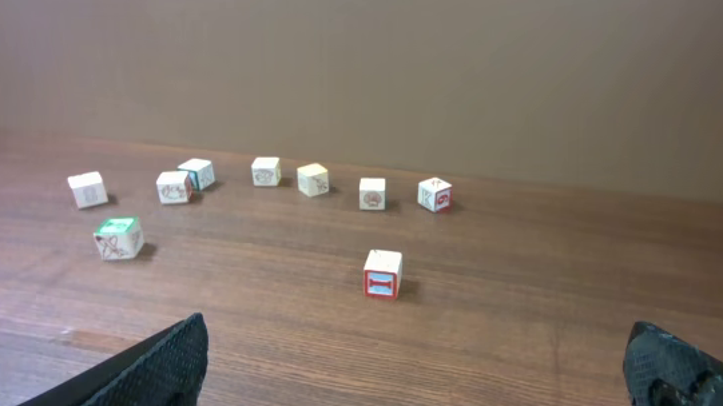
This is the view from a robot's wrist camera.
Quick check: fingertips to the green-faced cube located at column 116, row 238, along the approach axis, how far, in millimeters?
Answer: 275mm
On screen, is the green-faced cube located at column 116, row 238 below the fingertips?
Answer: no
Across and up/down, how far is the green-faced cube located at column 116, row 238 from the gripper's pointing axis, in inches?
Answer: left by 11.3in, then down by 5.7in
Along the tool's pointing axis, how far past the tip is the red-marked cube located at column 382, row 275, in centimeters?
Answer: 23.7cm
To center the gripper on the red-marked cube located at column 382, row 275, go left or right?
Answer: left
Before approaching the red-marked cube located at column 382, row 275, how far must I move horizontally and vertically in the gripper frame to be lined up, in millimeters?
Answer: left by 31mm, then down by 158mm
